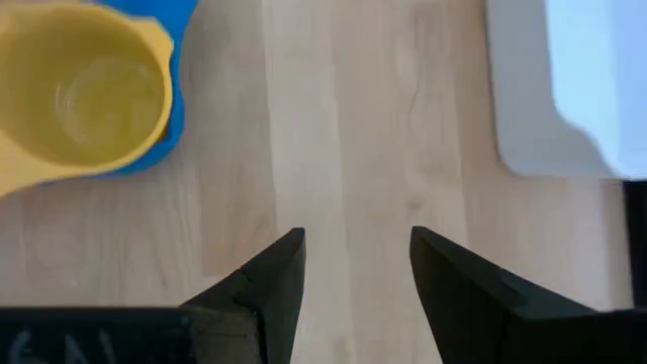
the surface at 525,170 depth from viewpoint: 0.237 m
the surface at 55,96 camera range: 0.167 m
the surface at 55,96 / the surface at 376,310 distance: 0.226 m
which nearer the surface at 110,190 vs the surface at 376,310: The surface at 110,190
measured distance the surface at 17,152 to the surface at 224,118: 0.099 m
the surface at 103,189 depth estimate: 0.187 m
